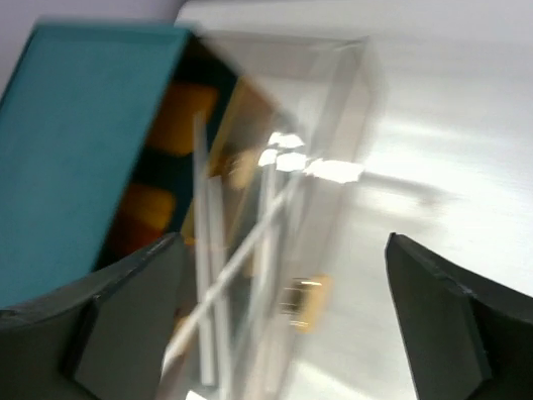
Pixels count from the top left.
fingertips—the chest at (55, 138) distance? Round it.
Answer: about 29 cm
Lateral offset, tool tip to the gold handle at (302, 301)? Round it.
Answer: right: 1 cm
